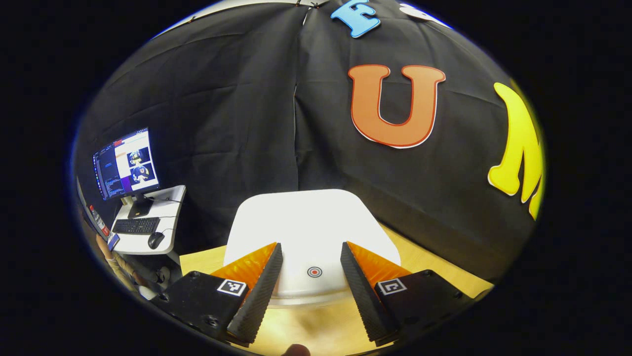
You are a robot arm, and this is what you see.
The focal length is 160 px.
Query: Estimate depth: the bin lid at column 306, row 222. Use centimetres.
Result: 20.6 cm.
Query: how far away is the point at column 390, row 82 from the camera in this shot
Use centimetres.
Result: 32.8 cm.
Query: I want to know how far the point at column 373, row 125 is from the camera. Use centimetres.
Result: 41.4 cm.
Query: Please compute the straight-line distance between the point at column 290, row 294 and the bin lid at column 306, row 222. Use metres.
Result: 0.110 m.
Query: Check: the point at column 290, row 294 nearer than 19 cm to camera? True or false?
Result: True.
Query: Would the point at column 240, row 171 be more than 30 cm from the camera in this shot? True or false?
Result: True.
